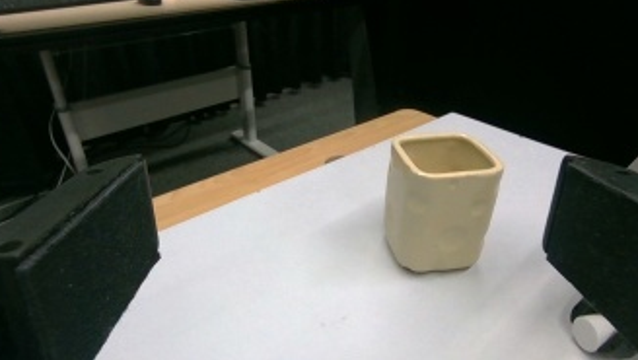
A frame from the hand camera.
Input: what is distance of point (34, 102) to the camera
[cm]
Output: 168.5 cm
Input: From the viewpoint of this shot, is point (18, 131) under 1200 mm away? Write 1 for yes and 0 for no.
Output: 0
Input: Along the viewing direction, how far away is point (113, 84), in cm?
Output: 200.5 cm
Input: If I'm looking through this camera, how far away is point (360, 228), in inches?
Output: 18.0 in
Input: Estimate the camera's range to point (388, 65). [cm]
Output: 160.1 cm
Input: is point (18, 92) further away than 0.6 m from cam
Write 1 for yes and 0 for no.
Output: 1
